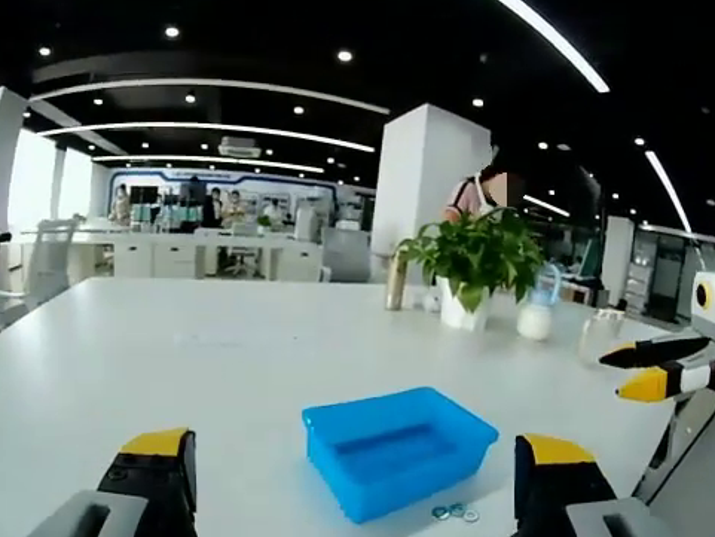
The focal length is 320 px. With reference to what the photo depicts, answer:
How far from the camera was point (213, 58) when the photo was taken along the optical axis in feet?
7.853

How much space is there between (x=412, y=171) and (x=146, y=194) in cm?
386.8

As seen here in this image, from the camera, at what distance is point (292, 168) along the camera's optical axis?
509.6 cm

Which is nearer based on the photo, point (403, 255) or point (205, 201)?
point (403, 255)

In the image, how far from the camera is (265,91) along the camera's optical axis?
3.272 m

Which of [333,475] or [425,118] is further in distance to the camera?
[425,118]

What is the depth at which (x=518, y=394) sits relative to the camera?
0.449 metres

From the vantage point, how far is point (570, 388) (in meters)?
0.462

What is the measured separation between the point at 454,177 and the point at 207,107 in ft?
10.979

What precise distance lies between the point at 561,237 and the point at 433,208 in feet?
10.528

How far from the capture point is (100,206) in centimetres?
451.1

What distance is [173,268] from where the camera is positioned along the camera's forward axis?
7.306 feet

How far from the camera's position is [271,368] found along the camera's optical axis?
0.479m

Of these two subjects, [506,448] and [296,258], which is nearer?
[506,448]

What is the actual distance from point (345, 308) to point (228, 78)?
326.1cm

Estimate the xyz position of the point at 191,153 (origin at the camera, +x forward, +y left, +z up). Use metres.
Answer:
(4.784, 2.961, 2.077)

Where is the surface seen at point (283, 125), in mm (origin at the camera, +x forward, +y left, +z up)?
(4339, 1124, 2179)

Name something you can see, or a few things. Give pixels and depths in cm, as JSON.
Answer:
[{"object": "blue container", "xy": [399, 449], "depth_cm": 30.7}]
